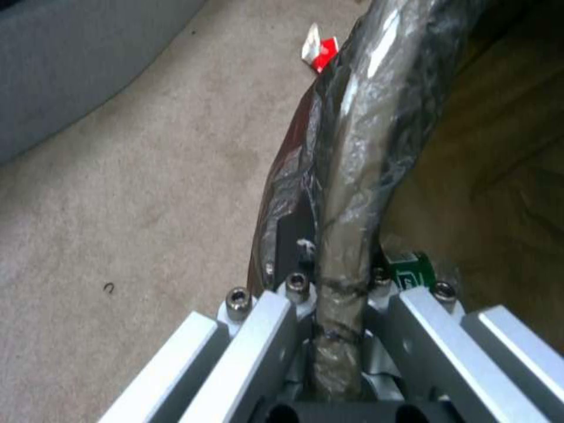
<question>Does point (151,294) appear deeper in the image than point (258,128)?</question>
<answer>Nope</answer>
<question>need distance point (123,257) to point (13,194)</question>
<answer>22.5 centimeters</answer>
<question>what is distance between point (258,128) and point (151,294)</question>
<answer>34.2 centimeters</answer>
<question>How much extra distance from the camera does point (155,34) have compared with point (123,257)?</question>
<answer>24.5 centimeters</answer>
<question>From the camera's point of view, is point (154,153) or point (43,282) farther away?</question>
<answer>Point (154,153)</answer>
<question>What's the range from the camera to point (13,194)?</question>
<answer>48.1 centimeters</answer>
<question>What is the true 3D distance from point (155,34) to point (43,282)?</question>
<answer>49.7 centimeters</answer>
